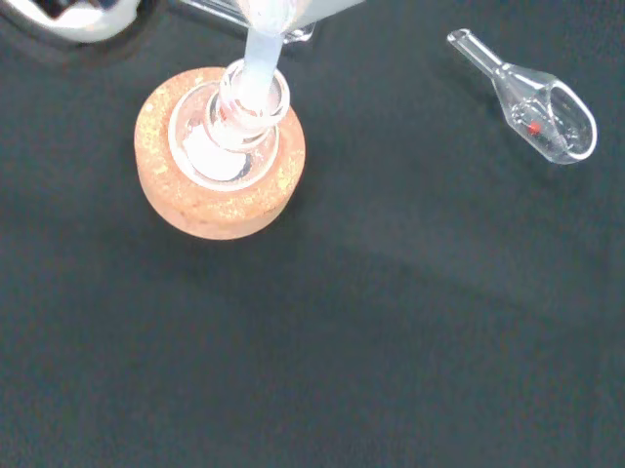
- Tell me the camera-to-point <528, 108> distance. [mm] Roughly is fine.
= 347
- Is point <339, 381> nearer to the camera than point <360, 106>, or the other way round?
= point <339, 381>
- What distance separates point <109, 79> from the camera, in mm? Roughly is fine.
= 307
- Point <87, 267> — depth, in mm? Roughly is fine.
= 278
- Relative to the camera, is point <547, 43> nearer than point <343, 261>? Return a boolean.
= false
